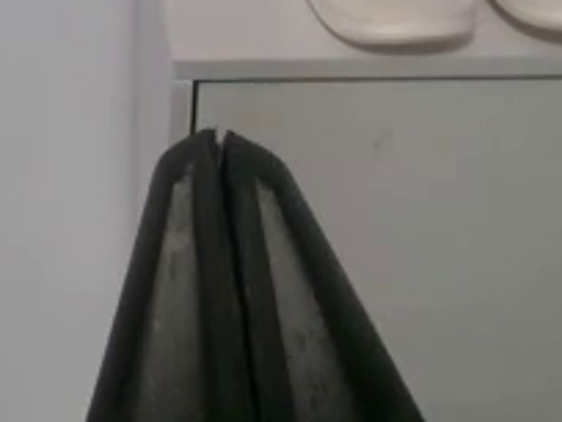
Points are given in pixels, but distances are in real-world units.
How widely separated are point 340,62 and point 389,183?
6.4 cm

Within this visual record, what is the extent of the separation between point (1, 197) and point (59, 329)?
14.6cm

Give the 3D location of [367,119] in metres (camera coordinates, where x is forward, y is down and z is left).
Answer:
(0.351, -0.035, -0.031)

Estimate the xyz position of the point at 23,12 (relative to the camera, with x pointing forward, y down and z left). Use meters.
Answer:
(0.560, -0.128, 0.167)

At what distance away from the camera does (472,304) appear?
436 millimetres

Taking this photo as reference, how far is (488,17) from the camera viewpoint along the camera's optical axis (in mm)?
366

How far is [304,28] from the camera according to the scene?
0.34m

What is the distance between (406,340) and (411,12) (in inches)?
6.77

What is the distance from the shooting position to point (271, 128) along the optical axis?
13.47 inches

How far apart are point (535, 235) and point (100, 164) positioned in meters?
0.34

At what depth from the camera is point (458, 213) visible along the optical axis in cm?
39.4

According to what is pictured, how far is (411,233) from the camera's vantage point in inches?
15.59

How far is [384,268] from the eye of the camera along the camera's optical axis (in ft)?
1.33

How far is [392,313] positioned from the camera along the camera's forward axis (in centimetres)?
42.8

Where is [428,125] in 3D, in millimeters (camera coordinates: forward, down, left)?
(359, -33, -55)

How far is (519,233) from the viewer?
0.41m
